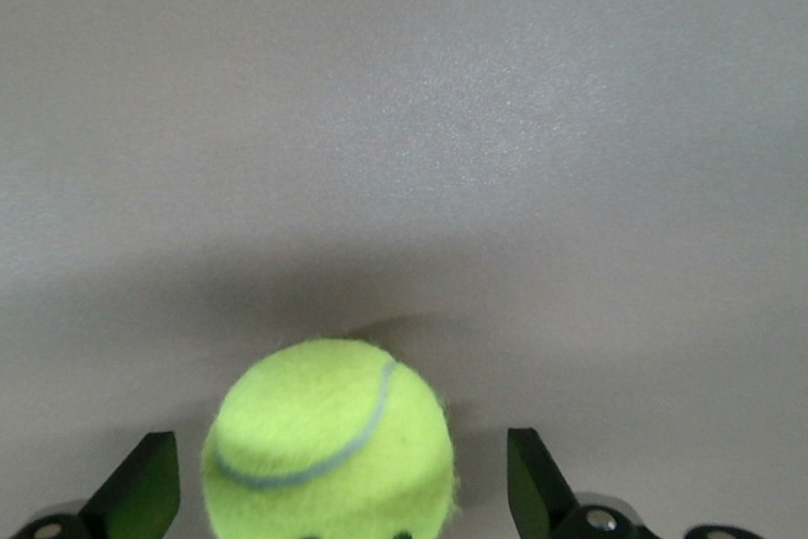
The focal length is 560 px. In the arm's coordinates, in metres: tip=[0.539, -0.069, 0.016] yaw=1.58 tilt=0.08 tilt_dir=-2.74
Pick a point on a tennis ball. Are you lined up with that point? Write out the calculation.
Tennis ball: at (329, 465)
Where the gripper would land: (342, 441)
Error right in the picture ~ 0.000 m
Error up in the picture ~ 0.009 m (measured parallel to the ground, though from here the point appears below the landing spot)
Picture right, in the arm's axes = (cos(yaw), sin(yaw)) = (cos(1.58), sin(1.58)) = (-0.009, 1.000)
Picture up, in the arm's axes = (-sin(yaw), cos(yaw)) = (-1.000, -0.009)
Move = error right * picture right + error up * picture up = 0.000 * (-0.009, 1.000) + 0.009 * (-1.000, -0.009) = (-0.009, 0.000) m
Goal = tip + move = (0.539, -0.069) + (-0.009, 0.000) = (0.530, -0.069) m
Length of the move = sqrt((-0.009)**2 + 0.000**2) = 0.009 m
Lined up (within 0.02 m)? 0.009 < 0.02, so yes
